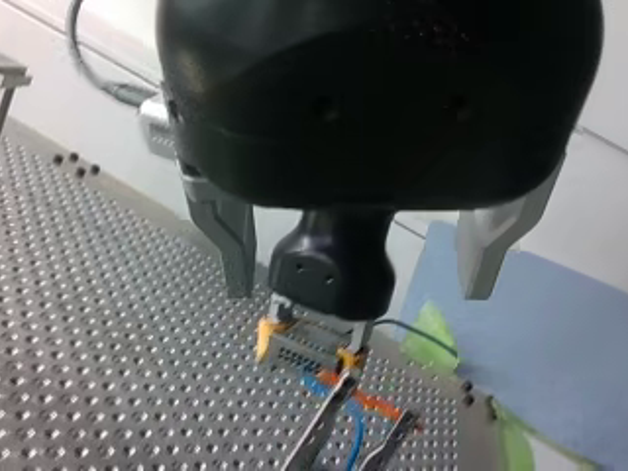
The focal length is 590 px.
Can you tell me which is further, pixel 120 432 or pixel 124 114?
pixel 124 114

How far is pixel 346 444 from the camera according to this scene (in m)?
0.461

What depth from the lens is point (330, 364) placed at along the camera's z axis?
1.132ft

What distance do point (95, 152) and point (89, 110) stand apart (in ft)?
0.267

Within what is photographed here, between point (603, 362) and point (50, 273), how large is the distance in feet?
2.488

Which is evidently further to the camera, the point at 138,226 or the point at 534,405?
the point at 534,405

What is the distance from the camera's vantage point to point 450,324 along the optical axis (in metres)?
0.841

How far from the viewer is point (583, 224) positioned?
1.225 m

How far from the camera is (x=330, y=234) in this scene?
0.323m

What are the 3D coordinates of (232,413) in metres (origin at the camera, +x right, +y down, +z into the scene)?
(-0.059, 0.129, 0.429)

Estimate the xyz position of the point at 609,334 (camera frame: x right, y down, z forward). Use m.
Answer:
(0.467, 0.157, 0.941)

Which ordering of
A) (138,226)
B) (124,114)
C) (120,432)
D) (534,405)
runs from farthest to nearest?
(124,114) > (534,405) > (138,226) > (120,432)

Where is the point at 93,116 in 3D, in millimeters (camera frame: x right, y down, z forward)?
(-440, -236, 1201)

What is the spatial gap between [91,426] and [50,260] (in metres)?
0.189

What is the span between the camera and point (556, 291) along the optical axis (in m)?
1.020

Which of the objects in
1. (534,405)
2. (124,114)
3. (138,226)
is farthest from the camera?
(124,114)

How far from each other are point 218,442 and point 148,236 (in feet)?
0.941

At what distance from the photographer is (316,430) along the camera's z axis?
0.212m

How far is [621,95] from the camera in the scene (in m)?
1.170

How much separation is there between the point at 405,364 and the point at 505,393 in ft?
0.549

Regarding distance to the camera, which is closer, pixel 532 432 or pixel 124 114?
pixel 532 432

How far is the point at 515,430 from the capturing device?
2.095ft

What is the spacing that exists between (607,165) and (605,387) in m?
0.554
